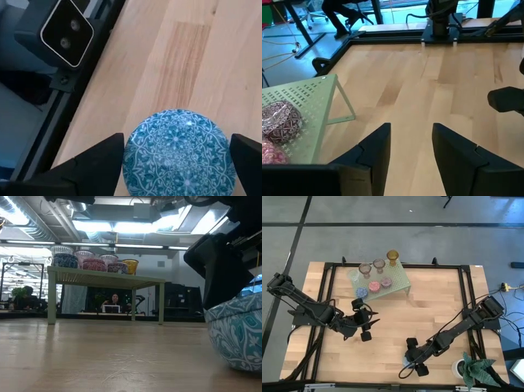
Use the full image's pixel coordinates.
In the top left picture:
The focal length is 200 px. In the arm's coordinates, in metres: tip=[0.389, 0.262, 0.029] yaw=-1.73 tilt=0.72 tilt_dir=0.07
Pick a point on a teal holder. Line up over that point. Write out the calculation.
Teal holder: at (128, 164)
Spot straight below the gripper: (180, 142)
Error right in the image ≈ -0.026 m
Error up in the image ≈ -0.012 m
Image right, in the arm's axes = (cos(yaw), sin(yaw)) = (cos(-1.73), sin(-1.73)) = (-0.159, -0.987)
Image up, in the arm's axes = (-sin(yaw), cos(yaw)) = (0.987, -0.159)
Move = error right × image right + error up × image up = -0.026 × (-0.159, -0.987) + (-0.012) × (0.987, -0.159) = (-0.008, 0.028) m
Goal = tip + move = (0.389, 0.262) + (-0.008, 0.028) = (0.381, 0.290) m
Length of the move = √((-0.008)² + 0.028²) = 0.029 m
Already lined up (within 0.02 m)? 0.029 ≥ 0.02, so no
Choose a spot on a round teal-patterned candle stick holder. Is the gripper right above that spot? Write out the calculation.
Round teal-patterned candle stick holder: at (178, 161)
Spot straight below the gripper: (180, 142)
Error right in the image ≈ 0.000 m
Error up in the image ≈ -0.011 m
Image right, in the arm's axes = (cos(yaw), sin(yaw)) = (cos(-1.73), sin(-1.73)) = (-0.159, -0.987)
Image up, in the arm's axes = (-sin(yaw), cos(yaw)) = (0.987, -0.159)
Move = error right × image right + error up × image up = 0.000 × (-0.159, -0.987) + (-0.011) × (0.987, -0.159) = (-0.011, 0.002) m
Goal = tip + move = (0.389, 0.262) + (-0.011, 0.002) = (0.378, 0.264) m
Length of the move = √((-0.011)² + 0.002²) = 0.011 m
Lined up (within 0.02 m)? 0.011 < 0.02, so yes
